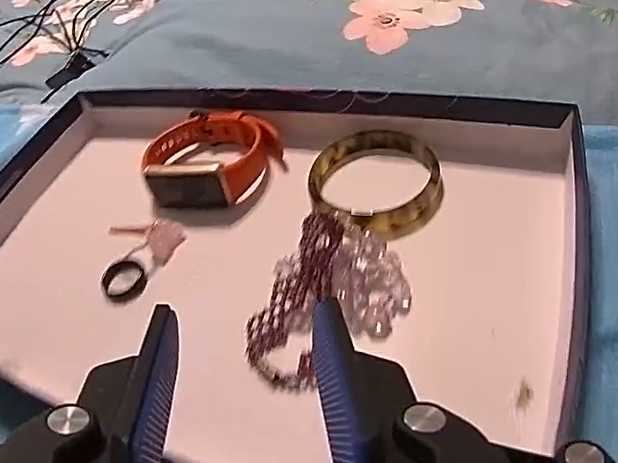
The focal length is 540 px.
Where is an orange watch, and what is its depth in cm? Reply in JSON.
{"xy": [178, 183], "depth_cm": 26.1}
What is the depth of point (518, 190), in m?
0.220
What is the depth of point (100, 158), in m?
0.333
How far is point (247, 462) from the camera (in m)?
0.168
